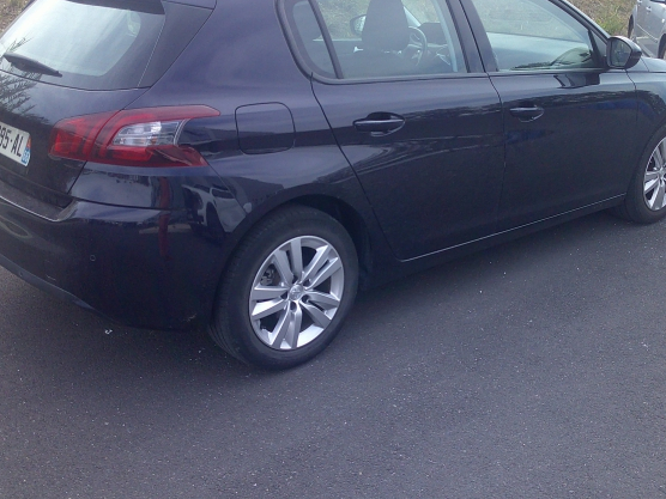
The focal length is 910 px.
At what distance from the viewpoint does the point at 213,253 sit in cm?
370

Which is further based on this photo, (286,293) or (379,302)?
(379,302)

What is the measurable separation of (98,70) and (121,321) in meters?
1.04

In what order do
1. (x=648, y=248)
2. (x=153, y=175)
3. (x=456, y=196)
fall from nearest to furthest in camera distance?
(x=153, y=175)
(x=456, y=196)
(x=648, y=248)

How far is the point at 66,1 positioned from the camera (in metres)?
4.19

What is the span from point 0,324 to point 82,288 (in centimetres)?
102

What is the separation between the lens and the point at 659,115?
5.72 meters

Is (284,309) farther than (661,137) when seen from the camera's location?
No

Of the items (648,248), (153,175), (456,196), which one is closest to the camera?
(153,175)

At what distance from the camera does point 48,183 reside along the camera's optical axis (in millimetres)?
3715

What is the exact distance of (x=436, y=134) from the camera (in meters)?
4.40

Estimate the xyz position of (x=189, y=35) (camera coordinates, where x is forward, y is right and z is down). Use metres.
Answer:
(3.74, -0.58, -0.87)

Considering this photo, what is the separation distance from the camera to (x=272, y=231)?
3.89 metres

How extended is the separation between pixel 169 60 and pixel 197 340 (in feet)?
4.67

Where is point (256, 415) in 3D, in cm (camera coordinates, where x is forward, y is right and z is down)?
(382, -32, 69)

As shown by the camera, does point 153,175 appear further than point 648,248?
No

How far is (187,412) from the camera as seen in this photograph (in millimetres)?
3837

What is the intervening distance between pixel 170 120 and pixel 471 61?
5.82ft

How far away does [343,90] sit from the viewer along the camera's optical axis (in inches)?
161

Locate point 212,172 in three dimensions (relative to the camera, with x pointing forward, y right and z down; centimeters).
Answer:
(363, -48, -30)

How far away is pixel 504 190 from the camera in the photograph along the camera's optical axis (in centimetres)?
484

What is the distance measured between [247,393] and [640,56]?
3233mm

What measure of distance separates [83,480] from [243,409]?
75 cm
